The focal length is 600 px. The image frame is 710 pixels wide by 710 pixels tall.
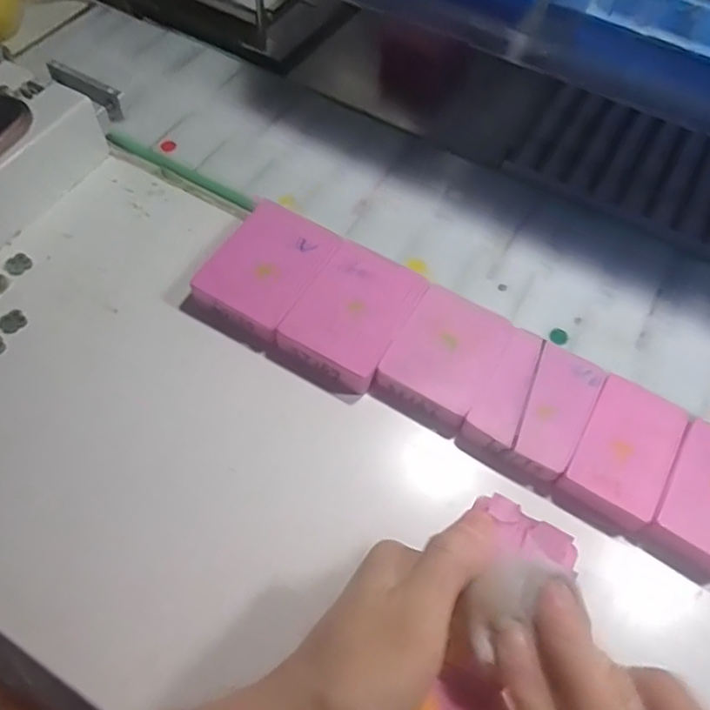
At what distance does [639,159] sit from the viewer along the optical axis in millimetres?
443

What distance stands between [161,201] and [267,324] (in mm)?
132

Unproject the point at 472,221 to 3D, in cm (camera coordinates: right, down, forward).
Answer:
(7.6, -8.7, 38.9)

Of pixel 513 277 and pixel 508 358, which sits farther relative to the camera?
pixel 513 277

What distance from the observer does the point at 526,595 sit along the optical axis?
21.3 centimetres

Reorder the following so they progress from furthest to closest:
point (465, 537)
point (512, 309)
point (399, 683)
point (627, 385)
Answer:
point (512, 309), point (627, 385), point (465, 537), point (399, 683)

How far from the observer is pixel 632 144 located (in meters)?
0.450

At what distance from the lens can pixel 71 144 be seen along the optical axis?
0.377 meters

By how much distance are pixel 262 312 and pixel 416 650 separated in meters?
0.195

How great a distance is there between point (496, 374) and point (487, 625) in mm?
143

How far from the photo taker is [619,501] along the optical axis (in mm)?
291

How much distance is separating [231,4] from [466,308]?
31.8 centimetres

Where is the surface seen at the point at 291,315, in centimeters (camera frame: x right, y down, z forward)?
(-3.5, -2.2, 33.0)

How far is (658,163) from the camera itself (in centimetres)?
44.0

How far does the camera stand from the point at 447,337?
33.1 centimetres

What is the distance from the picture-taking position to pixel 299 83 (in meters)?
0.461

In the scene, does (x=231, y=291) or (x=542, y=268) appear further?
(x=542, y=268)

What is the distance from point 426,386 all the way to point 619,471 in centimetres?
10.4

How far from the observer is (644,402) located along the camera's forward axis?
31.7 cm

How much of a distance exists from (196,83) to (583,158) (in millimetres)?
289

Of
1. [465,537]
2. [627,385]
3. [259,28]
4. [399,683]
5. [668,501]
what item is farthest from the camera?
[259,28]

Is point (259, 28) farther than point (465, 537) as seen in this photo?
Yes

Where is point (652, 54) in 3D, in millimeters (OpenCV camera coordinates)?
(156, -158, 314)
